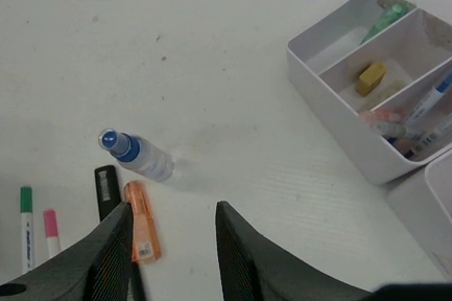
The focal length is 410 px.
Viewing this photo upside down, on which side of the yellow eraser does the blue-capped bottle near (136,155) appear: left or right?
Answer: Right.
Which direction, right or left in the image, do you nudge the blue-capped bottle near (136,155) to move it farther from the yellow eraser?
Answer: Left.
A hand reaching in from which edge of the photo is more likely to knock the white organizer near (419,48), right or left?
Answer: Right.
